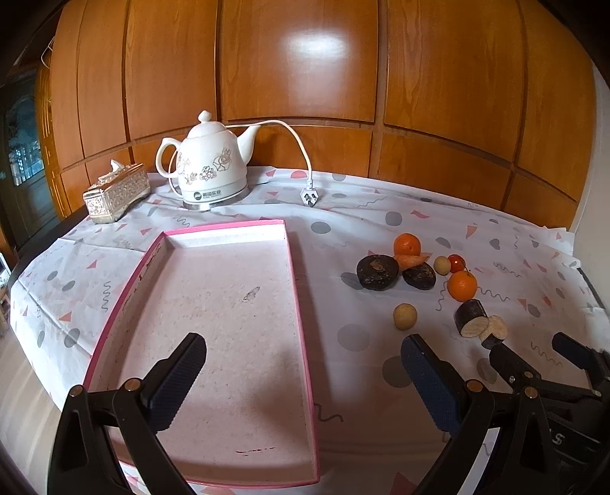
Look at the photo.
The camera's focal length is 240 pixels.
1. Compare the depth of the table at pixel (381,213) and the pink tray at pixel (254,330). Which is farther?
1) the pink tray
2) the table
2
2. Tell me if pixel (292,163) is farther away than pixel (132,374).
1) Yes
2) No
1
3. What's the 3D distance the table at pixel (381,213) to the pink tray at pixel (254,330)?
1) 61mm
2) 294mm
3) 134mm
2
4. depth of pixel (464,283)
1) 408mm
2) 134mm
3) 234mm
3
5. In this picture, how far from the camera is pixel (162,439)?
1) 114mm
2) 56mm
1
6. With pixel (442,289) as zero, what's the depth of pixel (336,225)?
1) 179mm
2) 98mm
2
7. If I'm looking through this camera, how far away is pixel (204,91)?
1) 1992mm
2) 930mm
3) 203mm
4) 434mm
4
